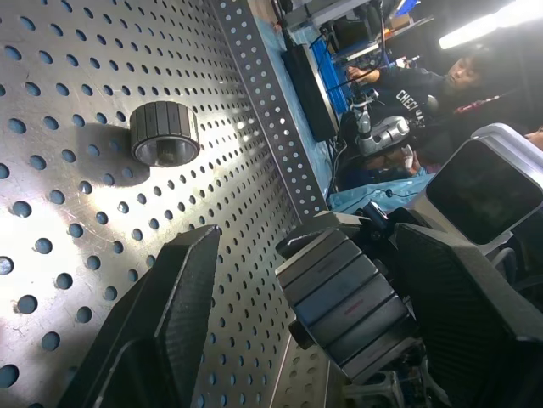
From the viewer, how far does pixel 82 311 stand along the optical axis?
0.412ft

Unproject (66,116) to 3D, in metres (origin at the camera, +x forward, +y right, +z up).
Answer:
(0.148, -0.093, 0.040)

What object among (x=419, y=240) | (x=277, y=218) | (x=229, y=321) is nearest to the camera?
(x=419, y=240)

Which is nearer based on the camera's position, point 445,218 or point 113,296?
point 113,296

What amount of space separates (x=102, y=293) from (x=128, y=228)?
0.036 m

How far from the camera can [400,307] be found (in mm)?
99

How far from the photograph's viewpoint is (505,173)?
14.8 cm

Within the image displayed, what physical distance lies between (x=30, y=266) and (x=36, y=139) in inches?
2.03

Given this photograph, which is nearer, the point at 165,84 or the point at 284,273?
the point at 284,273

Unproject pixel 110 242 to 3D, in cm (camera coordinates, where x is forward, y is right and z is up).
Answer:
(14.9, -7.3, -1.7)

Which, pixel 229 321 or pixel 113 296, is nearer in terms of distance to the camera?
pixel 113 296

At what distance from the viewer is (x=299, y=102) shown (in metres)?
0.740

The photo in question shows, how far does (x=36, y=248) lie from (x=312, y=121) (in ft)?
2.292

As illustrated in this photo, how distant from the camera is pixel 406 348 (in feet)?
0.323

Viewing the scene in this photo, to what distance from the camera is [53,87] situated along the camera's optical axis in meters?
0.145

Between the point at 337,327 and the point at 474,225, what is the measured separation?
0.349 ft

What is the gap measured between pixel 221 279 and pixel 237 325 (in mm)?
34

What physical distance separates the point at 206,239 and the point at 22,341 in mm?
70

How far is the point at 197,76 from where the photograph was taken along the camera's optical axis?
28.7cm

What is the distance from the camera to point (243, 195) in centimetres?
29.7

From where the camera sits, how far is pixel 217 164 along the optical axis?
0.892 feet

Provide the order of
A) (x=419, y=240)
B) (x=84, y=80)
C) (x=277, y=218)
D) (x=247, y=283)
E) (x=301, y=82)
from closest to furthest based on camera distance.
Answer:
(x=419, y=240)
(x=84, y=80)
(x=247, y=283)
(x=277, y=218)
(x=301, y=82)

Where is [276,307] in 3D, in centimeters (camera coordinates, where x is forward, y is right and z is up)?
(28.3, 0.4, -8.7)
